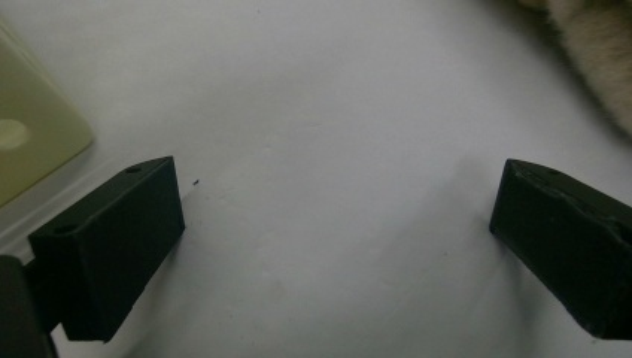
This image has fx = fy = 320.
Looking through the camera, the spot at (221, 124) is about 0.111 meters away.
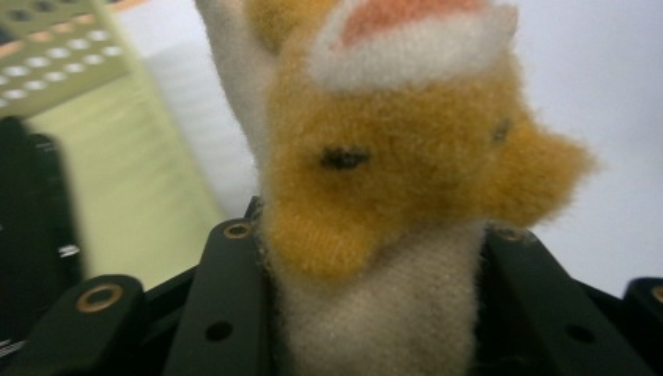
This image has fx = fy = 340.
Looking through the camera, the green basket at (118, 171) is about 0.247 meters away.
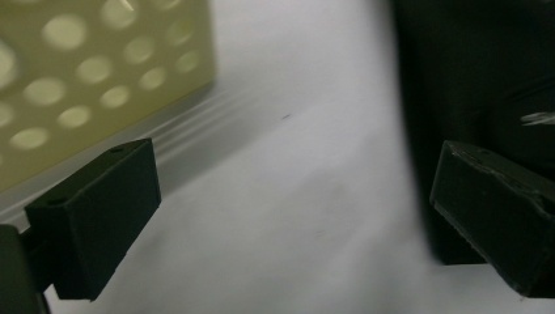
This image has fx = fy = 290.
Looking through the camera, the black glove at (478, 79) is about 0.123 meters away.
